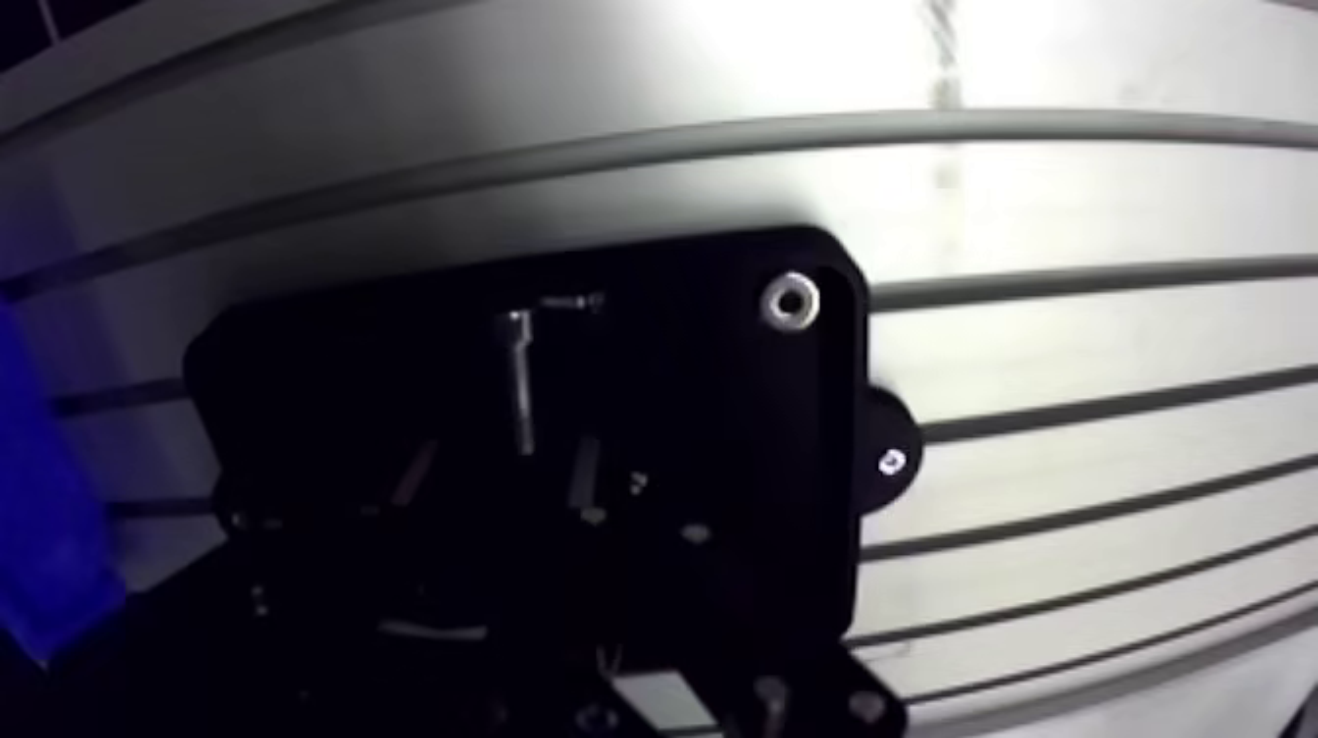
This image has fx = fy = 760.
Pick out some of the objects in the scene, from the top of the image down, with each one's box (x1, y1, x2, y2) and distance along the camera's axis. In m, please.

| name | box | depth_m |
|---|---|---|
| metal bolt | [759, 271, 820, 334] | 0.207 |
| blue object | [0, 308, 126, 661] | 0.210 |
| metal bolt | [500, 310, 535, 455] | 0.196 |

